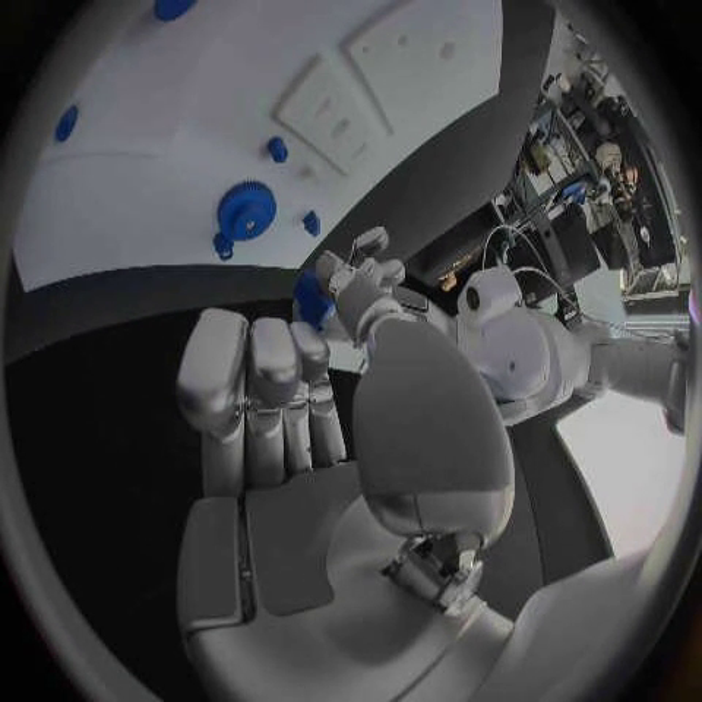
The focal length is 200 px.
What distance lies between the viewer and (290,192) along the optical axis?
181 mm

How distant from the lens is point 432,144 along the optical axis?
0.638 feet

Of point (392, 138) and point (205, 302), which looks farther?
point (205, 302)

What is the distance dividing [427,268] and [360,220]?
3.791 ft

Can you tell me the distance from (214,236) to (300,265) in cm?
17.5

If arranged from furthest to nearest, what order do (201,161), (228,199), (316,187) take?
(316,187) → (228,199) → (201,161)

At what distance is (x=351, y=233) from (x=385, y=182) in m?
0.104

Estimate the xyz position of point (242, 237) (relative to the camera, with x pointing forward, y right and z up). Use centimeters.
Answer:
(17.2, -10.6, 9.2)

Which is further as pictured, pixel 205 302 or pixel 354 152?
pixel 205 302

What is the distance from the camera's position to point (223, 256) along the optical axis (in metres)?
0.177

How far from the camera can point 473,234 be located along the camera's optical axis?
103.2cm

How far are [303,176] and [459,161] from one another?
0.907ft

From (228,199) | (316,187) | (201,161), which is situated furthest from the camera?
(316,187)

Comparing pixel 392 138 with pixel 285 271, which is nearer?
pixel 392 138

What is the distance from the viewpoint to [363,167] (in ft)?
0.630

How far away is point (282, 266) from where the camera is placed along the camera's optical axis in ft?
0.999

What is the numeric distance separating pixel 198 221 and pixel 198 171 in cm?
4.7

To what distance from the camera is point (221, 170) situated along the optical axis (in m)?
0.117

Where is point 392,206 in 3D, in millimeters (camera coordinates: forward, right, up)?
(308, 83, 204)

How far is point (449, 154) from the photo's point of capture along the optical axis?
0.730 feet

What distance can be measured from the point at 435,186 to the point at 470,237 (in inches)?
41.48

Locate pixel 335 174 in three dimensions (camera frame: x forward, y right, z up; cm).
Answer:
(18.8, -1.1, 15.9)

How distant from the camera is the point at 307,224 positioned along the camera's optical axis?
22.5cm
